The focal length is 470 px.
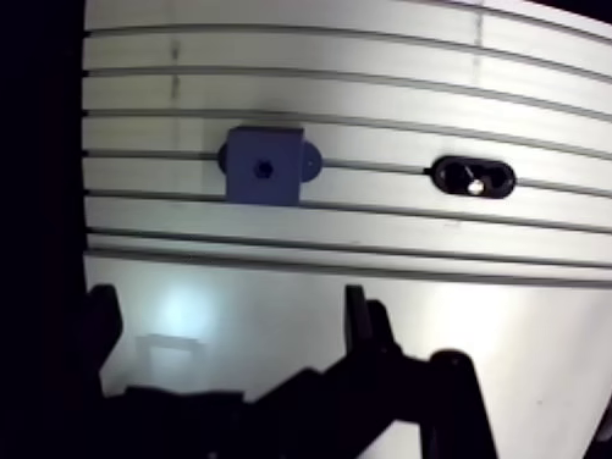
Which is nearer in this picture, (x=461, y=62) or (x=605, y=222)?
(x=461, y=62)

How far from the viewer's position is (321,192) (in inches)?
21.31

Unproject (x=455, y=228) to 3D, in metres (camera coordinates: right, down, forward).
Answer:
(0.180, -0.001, 0.549)

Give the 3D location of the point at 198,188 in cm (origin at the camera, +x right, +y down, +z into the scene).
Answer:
(-12.7, -4.9, 54.4)

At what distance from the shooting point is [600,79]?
491 millimetres

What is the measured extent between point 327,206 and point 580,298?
0.371m

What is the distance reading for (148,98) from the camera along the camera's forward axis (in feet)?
1.686

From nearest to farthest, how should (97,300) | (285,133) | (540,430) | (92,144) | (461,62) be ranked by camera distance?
(97,300), (285,133), (461,62), (92,144), (540,430)

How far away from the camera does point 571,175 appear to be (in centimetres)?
52.3

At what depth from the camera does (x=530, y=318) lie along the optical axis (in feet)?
1.865

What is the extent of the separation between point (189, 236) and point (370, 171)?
0.231 meters

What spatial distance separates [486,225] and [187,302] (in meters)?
0.384

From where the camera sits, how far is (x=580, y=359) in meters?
0.586

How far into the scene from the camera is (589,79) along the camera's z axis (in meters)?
0.487

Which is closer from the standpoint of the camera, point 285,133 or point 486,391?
point 285,133

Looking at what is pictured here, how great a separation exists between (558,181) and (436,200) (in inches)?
6.53

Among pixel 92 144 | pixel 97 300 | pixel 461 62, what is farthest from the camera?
pixel 92 144

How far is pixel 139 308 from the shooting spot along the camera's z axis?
57.6cm

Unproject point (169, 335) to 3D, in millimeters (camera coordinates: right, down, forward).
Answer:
(-180, 138, 585)

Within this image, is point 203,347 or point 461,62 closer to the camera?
point 461,62

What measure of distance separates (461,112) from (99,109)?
43.1 cm

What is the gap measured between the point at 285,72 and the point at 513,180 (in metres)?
0.293

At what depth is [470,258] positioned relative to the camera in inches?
22.14
